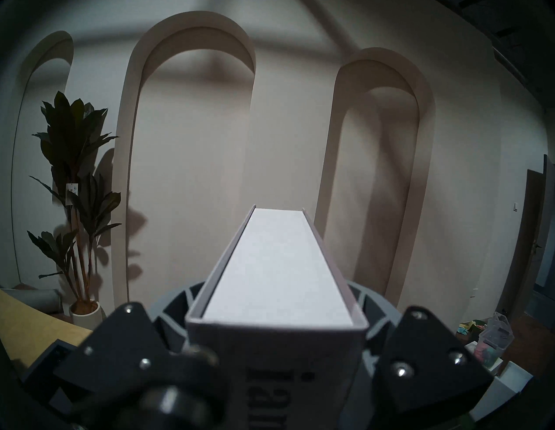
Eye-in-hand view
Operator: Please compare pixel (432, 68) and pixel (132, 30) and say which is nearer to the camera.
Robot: Pixel (132, 30) is the nearer one.
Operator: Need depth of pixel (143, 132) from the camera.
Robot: Roughly 4 feet from the viewpoint.
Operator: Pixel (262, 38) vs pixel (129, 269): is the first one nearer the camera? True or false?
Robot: True.
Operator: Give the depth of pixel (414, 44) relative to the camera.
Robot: Around 4 feet.
